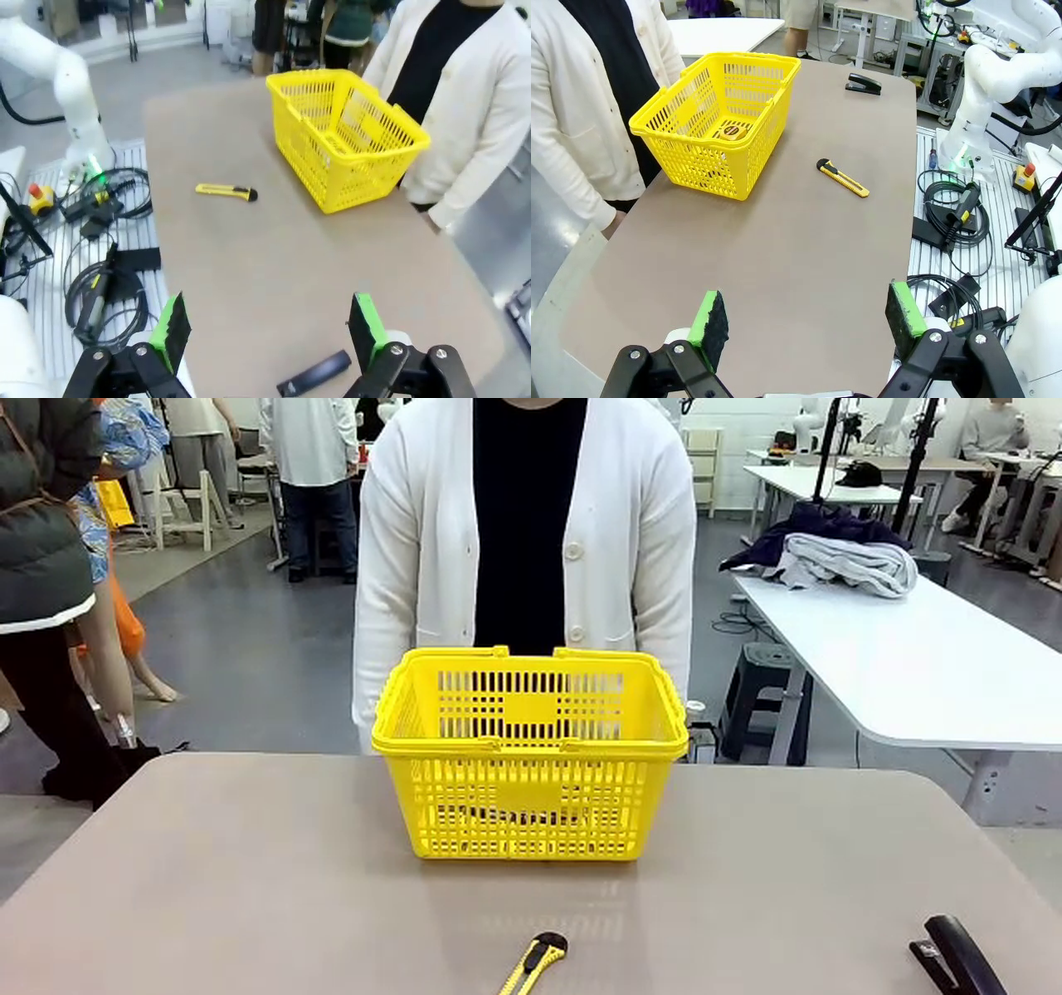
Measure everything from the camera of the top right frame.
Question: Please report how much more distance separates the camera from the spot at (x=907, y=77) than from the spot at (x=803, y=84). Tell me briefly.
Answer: The range offset of the spot at (x=907, y=77) beyond the spot at (x=803, y=84) is 147.0 cm.

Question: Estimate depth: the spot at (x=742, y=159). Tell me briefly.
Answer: The spot at (x=742, y=159) is at a depth of 49.8 cm.

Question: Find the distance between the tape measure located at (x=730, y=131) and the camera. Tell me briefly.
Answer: Measured from the camera, the tape measure located at (x=730, y=131) is 76.4 cm away.

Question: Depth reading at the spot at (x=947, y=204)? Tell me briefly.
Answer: The distance from the camera to the spot at (x=947, y=204) is 81.8 cm.

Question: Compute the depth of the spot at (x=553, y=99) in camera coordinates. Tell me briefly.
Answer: The spot at (x=553, y=99) is at a depth of 45.4 cm.

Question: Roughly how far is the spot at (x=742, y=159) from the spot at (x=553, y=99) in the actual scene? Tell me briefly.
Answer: Taking depth into account, the spot at (x=742, y=159) and the spot at (x=553, y=99) are 44.6 cm apart.

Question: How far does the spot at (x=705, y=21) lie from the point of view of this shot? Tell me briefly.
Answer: From the viewpoint of this photo, the spot at (x=705, y=21) is 153.3 cm away.

